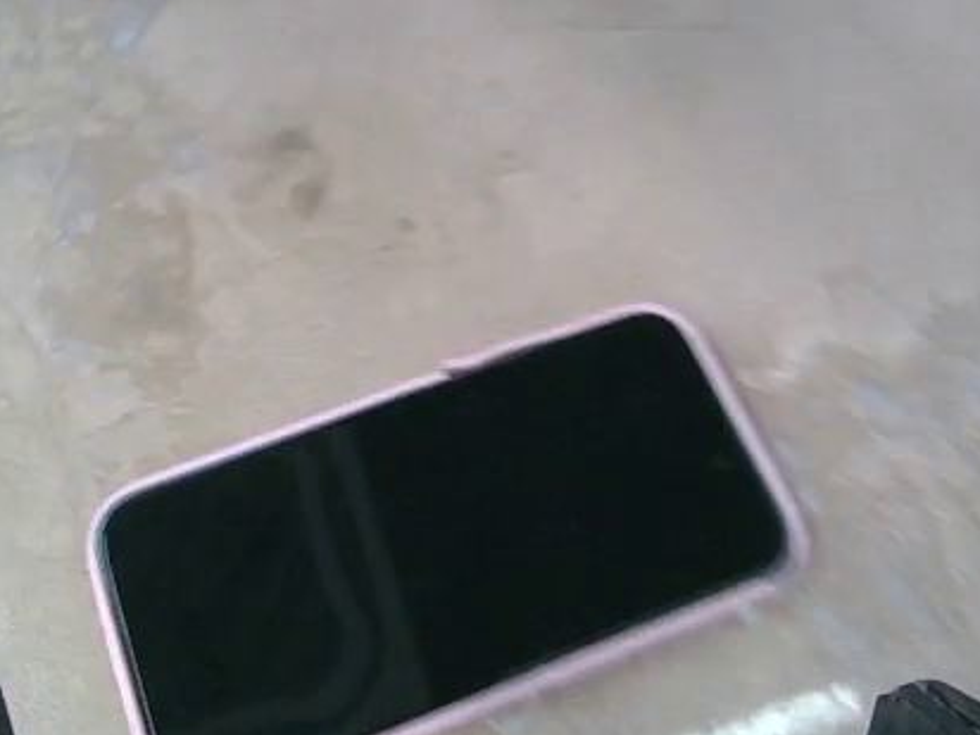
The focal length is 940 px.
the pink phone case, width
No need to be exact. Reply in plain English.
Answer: The pink phone case measures 8 cm across.
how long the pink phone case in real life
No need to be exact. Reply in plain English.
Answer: The span of the pink phone case along its longest direction is 16 cm.
